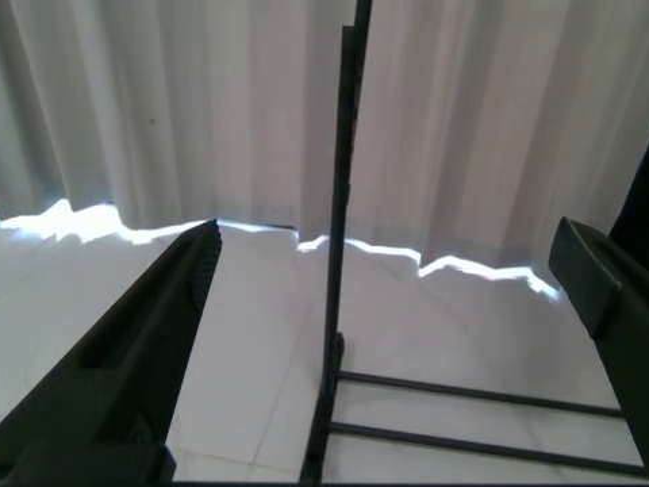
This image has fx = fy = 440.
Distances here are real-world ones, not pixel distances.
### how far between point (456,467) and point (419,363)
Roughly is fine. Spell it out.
Two hundred fifty-nine millimetres.

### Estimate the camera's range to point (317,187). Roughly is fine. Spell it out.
One thousand two hundred eighty-four millimetres.

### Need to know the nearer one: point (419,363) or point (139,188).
Point (419,363).

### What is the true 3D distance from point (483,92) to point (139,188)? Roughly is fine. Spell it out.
Nine hundred sixty-eight millimetres.

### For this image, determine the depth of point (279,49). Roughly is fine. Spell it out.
One thousand ninety millimetres.

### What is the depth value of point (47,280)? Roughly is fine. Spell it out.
One thousand one hundred thirty-seven millimetres.

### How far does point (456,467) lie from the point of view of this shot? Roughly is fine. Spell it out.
Eight hundred thirty-five millimetres.

